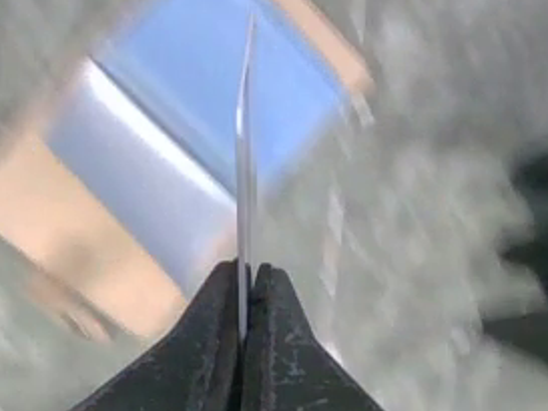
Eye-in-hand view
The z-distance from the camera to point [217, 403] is 87mm.
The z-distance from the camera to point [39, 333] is 369mm.
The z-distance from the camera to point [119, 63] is 351mm.
